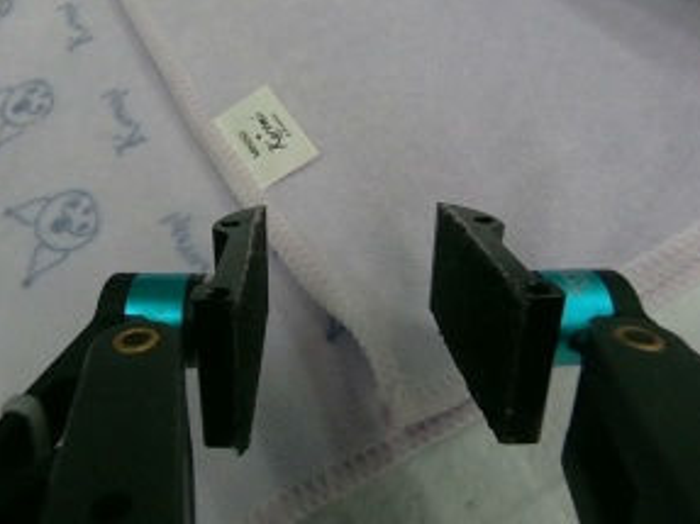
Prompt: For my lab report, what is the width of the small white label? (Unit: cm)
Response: 2.2

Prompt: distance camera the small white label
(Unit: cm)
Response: 16.6

